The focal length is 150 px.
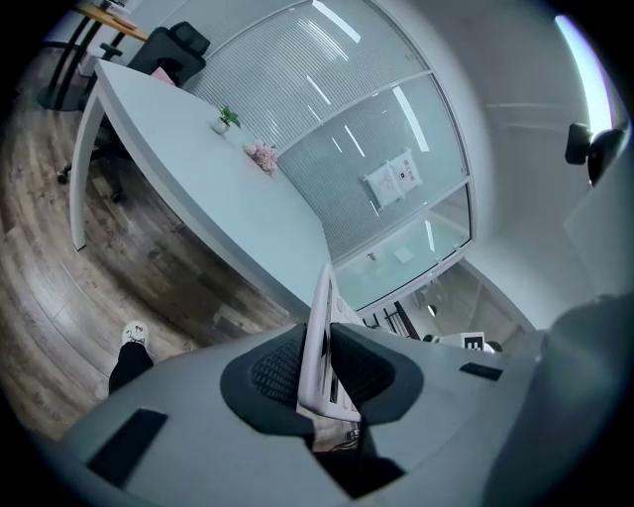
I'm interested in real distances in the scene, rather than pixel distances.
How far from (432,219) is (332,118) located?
1.645 metres

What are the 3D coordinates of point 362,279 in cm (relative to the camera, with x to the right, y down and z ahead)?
(67.9, 40.3, 217.6)

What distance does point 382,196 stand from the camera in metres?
1.230

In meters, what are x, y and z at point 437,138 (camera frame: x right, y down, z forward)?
(1.118, -1.069, 0.956)

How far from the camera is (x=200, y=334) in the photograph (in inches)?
25.91

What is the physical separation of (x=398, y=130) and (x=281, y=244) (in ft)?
4.535

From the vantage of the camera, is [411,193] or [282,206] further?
[411,193]

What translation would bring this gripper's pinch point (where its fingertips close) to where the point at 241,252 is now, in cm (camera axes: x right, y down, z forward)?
(-13.8, -5.5, 13.2)

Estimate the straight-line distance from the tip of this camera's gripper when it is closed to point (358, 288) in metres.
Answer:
2.207

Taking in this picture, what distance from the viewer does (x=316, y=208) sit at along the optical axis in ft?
4.168

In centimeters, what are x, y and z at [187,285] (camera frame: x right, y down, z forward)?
(-79.6, 20.3, 74.6)

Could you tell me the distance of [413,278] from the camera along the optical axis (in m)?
1.895

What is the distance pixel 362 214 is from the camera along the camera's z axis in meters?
1.324

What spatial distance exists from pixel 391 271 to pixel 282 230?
2.031m

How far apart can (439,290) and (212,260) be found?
6.064 metres

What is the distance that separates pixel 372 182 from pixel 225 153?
44.69 inches

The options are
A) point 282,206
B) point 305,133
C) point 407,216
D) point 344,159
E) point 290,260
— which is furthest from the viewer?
point 407,216

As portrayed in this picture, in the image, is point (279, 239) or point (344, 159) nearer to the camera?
point (279, 239)

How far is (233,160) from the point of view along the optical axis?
394mm

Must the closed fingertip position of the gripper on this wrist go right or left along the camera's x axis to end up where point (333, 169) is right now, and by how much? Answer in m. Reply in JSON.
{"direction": "right", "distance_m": 0.125}

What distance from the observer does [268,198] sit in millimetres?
485

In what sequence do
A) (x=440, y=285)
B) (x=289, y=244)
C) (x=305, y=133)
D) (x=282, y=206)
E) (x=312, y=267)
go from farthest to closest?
(x=440, y=285) → (x=305, y=133) → (x=282, y=206) → (x=312, y=267) → (x=289, y=244)

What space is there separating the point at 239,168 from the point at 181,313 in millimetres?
814

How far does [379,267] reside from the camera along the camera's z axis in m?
2.120

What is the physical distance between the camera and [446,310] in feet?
14.318

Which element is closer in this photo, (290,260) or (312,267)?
(290,260)

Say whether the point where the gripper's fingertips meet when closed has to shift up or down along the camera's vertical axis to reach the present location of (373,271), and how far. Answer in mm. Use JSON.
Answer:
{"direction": "down", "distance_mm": 228}
